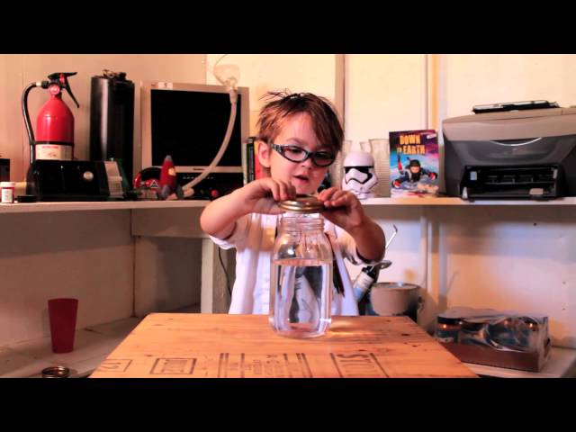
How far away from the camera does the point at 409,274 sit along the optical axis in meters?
2.07

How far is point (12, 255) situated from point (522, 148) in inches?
65.2

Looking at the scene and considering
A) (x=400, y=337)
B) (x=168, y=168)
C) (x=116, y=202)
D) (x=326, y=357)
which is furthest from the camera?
(x=168, y=168)

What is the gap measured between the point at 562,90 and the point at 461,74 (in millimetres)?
351

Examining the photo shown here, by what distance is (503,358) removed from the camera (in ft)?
5.05

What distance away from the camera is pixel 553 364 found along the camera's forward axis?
1.59 m

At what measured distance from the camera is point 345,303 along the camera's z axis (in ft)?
3.61

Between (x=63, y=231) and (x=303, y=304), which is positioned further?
(x=63, y=231)

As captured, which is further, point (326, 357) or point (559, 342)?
point (559, 342)

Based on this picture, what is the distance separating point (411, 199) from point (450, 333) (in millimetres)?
464

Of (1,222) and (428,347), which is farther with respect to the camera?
(1,222)

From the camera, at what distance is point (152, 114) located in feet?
6.69

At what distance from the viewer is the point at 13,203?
1285mm

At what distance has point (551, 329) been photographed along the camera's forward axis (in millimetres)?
1799

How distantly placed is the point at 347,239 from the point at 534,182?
2.54 ft

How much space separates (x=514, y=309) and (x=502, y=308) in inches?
1.5

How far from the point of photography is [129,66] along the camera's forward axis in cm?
218

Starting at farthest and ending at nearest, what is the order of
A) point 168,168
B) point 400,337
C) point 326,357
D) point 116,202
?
point 168,168 > point 116,202 > point 400,337 > point 326,357

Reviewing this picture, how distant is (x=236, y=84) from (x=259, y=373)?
1.96 m

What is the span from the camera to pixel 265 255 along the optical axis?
3.80ft

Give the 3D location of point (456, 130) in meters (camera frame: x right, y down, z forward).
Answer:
(0.54, -0.28, 1.68)

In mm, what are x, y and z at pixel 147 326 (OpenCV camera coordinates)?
(-179, 140, 665)

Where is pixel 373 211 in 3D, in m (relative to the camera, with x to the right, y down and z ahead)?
(0.35, -0.02, 2.15)
